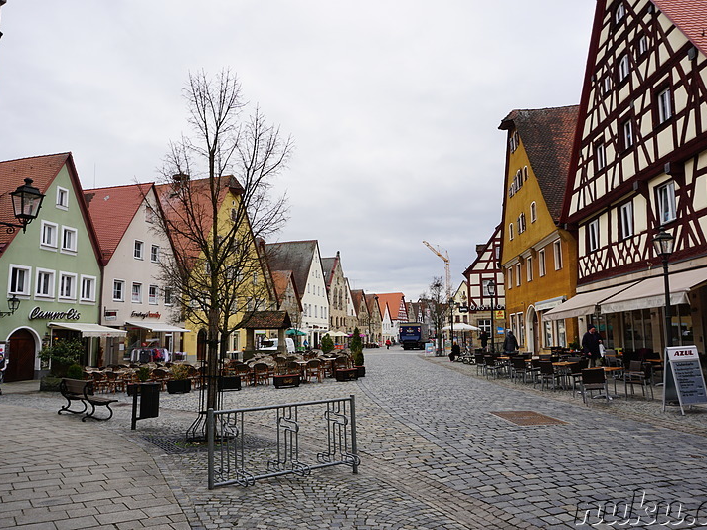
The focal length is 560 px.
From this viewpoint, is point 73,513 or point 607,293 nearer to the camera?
point 73,513

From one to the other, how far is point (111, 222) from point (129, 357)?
29.7ft

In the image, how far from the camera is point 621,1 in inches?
839

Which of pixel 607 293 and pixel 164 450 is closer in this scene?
pixel 164 450

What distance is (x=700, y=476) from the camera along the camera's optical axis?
6805mm

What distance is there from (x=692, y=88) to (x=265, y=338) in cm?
4421

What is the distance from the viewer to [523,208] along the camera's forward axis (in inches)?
1294

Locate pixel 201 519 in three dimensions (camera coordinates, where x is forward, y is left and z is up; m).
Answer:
(5.59, 1.53, -2.56)

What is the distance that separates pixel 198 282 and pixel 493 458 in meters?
5.95

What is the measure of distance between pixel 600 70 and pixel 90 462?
23.3 metres

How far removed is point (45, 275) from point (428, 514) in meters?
28.3

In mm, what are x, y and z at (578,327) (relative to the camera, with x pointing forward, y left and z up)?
(25595, -10357, -2887)

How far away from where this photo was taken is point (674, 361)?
12.5m

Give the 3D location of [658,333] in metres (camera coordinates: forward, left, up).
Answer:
(19.53, -10.74, -2.41)

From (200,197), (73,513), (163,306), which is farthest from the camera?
(163,306)

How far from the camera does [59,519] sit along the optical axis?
5.50 m

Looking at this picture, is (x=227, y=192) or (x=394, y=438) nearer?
(x=394, y=438)

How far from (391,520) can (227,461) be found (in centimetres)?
283

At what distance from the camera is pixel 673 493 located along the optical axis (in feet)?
20.1

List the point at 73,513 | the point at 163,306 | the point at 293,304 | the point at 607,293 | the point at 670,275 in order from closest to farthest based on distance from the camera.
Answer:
the point at 73,513 → the point at 670,275 → the point at 607,293 → the point at 163,306 → the point at 293,304

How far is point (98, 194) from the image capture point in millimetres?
39174

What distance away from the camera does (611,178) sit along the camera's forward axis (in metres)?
21.9

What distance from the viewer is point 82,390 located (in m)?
13.3
